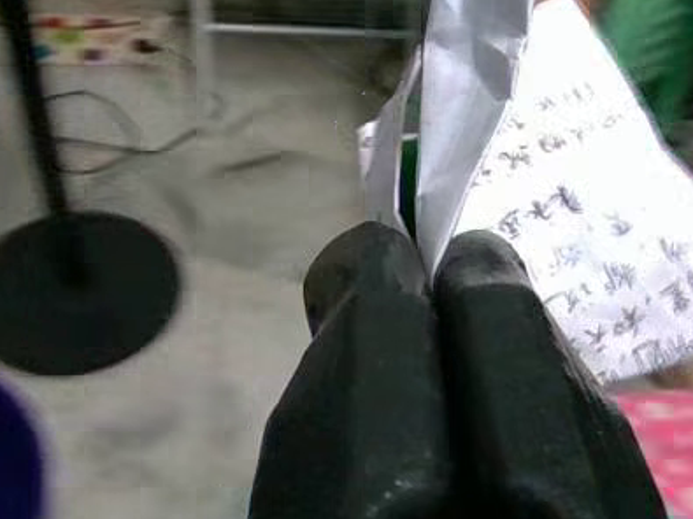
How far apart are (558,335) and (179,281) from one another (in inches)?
39.03

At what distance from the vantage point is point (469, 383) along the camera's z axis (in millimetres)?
65

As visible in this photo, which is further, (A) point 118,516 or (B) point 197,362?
(B) point 197,362

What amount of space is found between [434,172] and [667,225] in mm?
51

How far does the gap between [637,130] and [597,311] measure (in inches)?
1.31

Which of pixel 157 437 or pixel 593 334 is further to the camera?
pixel 157 437

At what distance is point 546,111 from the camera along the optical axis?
0.399 ft

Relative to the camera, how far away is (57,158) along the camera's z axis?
2.762 feet

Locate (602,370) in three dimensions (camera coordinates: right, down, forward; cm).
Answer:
(4.5, 2.0, 12.6)

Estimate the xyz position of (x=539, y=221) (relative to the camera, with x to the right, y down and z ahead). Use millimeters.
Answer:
(33, -6, 121)

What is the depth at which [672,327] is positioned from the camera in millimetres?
123

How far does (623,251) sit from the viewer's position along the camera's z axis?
0.123 m

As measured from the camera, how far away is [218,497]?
828mm

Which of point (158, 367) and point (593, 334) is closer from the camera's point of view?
point (593, 334)

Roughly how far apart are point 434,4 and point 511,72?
2.0 cm

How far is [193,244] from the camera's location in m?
1.093

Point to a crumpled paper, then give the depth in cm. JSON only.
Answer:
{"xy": [578, 200], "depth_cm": 12.3}

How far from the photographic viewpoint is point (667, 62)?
0.930m
